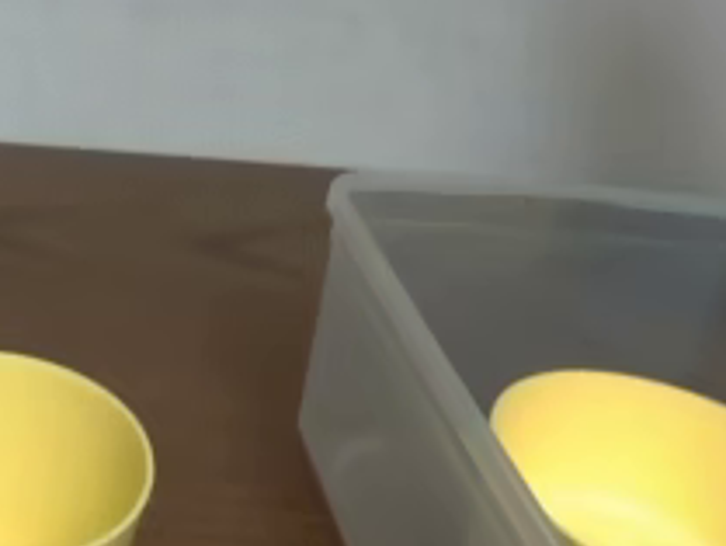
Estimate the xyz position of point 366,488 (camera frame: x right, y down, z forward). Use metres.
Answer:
(0.000, 0.067, 0.356)

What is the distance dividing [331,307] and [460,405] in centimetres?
10.0

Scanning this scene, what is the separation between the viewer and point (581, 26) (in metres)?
0.66

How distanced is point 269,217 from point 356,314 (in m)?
0.24

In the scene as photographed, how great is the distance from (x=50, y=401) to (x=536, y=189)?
20.4cm

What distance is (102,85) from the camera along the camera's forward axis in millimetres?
589

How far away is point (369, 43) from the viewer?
62.4 centimetres

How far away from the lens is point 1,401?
0.28 m

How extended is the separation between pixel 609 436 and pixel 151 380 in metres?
0.17

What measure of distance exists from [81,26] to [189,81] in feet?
0.21

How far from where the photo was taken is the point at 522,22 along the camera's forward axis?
2.120 ft

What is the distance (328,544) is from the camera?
1.248 feet

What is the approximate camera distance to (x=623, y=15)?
2.172ft

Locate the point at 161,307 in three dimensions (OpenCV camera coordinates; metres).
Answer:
(-0.087, 0.015, 0.485)

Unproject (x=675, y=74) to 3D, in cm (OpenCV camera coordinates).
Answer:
(16.4, -10.6, 69.1)

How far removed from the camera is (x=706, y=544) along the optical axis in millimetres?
395

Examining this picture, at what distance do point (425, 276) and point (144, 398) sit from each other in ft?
0.37

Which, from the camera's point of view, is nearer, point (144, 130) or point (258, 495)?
point (258, 495)

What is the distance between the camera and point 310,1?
603mm
